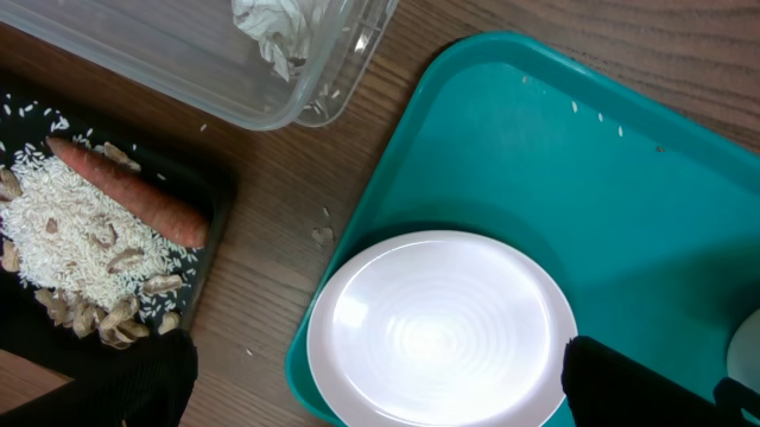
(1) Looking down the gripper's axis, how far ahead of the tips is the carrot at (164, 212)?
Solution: I'd say 15.5 cm.
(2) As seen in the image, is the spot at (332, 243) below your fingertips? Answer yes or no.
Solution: No.
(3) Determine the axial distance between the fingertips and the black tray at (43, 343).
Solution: Approximately 15.7 cm.
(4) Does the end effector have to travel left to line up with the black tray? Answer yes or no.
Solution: yes
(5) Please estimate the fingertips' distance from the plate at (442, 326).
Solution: I estimate 20.2 cm.
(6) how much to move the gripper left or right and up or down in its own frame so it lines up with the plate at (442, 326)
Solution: To line the gripper up with the plate at (442, 326) in its own frame, it should move 4.5 cm right and 12.8 cm down.
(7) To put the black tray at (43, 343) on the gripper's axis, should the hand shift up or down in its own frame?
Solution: Go down.
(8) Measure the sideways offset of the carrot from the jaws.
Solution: 14.2 cm left to line up with the carrot.
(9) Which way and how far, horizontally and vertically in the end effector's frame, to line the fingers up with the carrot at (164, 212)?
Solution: Move the gripper 14.2 cm left and 3.7 cm down.
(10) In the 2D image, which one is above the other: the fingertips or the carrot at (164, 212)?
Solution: The carrot at (164, 212) appears above the fingertips in the 2D image.
